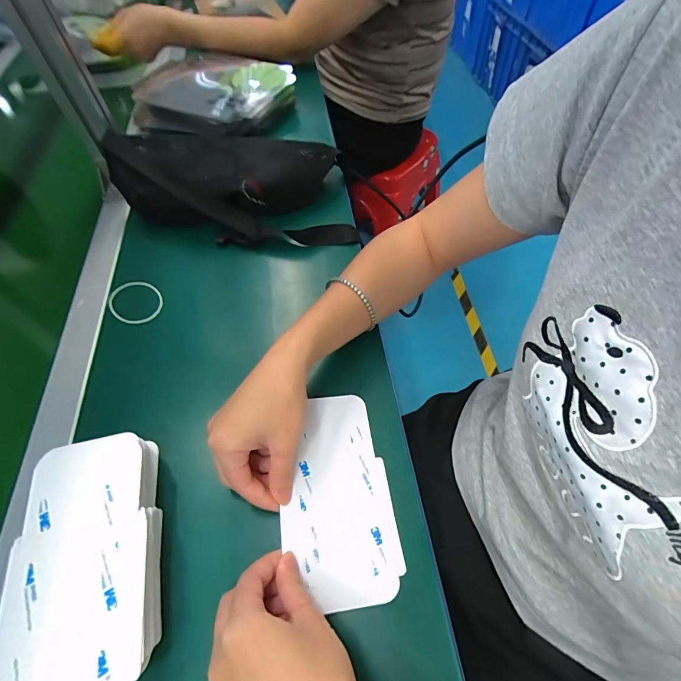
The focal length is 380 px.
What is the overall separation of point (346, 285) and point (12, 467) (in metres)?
0.794

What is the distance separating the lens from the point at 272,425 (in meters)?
0.276

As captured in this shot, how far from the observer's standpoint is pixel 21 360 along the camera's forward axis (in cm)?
73.0

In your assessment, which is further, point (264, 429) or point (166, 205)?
point (166, 205)

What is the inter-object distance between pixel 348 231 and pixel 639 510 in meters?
0.379

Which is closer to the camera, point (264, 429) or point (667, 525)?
point (667, 525)

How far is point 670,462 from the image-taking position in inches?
7.31

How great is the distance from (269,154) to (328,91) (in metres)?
0.467

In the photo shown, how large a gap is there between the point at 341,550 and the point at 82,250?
0.949 m

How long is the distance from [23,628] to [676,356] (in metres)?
0.393

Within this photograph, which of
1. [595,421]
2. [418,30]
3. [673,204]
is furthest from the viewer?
[418,30]

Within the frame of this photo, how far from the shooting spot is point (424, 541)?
0.999 ft

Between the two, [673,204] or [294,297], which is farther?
[294,297]

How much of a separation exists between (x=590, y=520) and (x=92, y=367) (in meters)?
0.430

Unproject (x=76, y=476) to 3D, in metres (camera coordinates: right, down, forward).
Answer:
(-0.194, 0.100, 0.280)

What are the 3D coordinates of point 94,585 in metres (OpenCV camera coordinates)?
(-0.157, 0.156, 0.243)

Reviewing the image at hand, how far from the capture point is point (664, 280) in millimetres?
184

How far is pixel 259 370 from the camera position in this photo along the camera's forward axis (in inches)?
11.57

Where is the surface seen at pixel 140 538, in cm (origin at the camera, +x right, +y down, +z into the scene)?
(-13.7, 13.5, 26.0)

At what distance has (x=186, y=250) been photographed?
1.516ft

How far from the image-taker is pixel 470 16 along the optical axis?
1828 mm

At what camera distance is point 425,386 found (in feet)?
3.755

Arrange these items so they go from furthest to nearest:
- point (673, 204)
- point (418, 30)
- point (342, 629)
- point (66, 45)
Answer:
point (418, 30) > point (66, 45) > point (342, 629) > point (673, 204)
